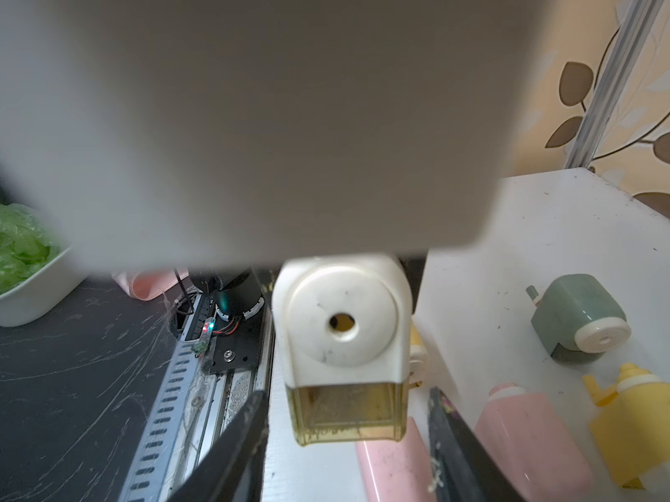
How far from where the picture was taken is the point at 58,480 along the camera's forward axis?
0.302 m

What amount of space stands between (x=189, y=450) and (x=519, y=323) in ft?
1.347

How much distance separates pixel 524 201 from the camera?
543mm

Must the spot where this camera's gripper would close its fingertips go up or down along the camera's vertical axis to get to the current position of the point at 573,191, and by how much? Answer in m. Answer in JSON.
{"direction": "up", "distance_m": 0.162}

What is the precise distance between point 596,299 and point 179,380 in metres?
0.481

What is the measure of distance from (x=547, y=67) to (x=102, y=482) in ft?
2.945

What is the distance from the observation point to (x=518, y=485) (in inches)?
8.11

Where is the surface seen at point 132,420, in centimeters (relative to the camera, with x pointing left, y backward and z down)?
(22.8, -33.4, 17.9)

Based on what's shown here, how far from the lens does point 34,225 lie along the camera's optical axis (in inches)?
19.50

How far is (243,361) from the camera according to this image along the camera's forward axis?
0.357m

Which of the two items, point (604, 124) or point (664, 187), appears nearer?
point (664, 187)

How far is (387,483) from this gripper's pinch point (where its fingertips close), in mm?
154

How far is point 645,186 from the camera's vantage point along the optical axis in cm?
49.9

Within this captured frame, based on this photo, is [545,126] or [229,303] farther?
[545,126]

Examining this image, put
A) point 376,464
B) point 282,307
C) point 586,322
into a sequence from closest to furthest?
point 282,307, point 376,464, point 586,322

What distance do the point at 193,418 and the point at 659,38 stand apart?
36.11 inches

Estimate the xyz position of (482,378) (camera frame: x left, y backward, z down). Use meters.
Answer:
(-0.170, -0.316, 0.136)

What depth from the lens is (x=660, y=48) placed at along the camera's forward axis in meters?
0.466

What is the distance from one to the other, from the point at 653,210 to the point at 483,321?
1.412ft

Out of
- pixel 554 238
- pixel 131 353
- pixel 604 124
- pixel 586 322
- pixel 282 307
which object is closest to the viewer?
pixel 282 307

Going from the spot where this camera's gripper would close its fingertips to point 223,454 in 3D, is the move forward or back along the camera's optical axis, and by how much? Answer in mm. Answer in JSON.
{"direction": "back", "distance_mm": 25}

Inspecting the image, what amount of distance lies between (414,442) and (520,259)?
13.59 inches

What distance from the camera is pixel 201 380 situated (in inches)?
14.02

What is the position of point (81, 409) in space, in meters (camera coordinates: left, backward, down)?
(0.299, -0.352, 0.175)

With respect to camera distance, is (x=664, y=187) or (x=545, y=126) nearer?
(x=664, y=187)

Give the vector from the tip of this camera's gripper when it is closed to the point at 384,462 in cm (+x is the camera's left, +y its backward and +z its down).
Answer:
(-3.2, -11.5, 9.8)

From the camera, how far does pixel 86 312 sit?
18.24 inches
